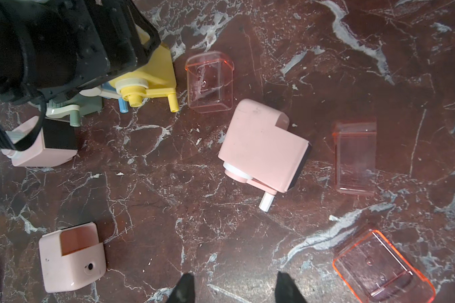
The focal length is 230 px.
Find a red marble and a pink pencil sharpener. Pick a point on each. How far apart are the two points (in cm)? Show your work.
Red marble: at (407, 46), depth ≈ 21.8 cm
Pink pencil sharpener: at (262, 153), depth ≈ 21.0 cm
Offset across the image ≈ 17.0 cm
Depth offset = 21.8 − 21.0 = 0.8 cm
Total distance = √(offset across the image² + depth offset²) = √(17.0² + 0.8²) = 17.0 cm
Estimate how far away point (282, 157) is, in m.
0.204
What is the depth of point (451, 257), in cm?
19.9
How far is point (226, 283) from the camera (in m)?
0.276
